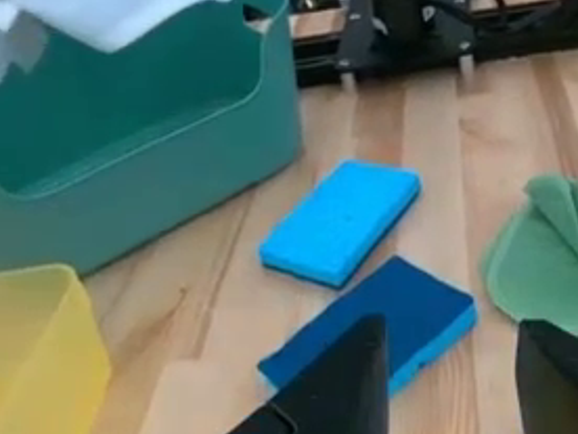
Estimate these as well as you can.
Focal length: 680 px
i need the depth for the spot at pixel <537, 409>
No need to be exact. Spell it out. Three inches
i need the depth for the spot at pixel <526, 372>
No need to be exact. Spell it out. Four inches
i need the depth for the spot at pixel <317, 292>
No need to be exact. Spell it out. Sixteen inches
